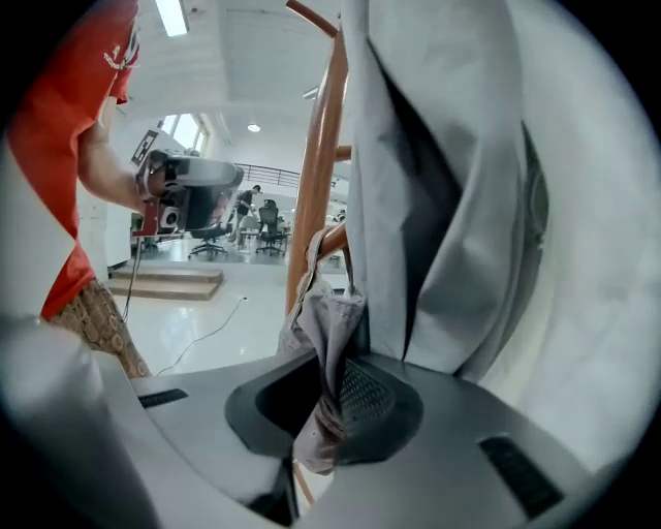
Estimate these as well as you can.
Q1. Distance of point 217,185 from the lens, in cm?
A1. Around 15.2 centimeters

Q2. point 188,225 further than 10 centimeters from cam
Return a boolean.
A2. True

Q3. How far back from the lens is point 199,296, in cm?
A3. Around 146.3 centimeters

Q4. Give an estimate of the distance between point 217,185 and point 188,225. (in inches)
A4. Around 3.9 inches

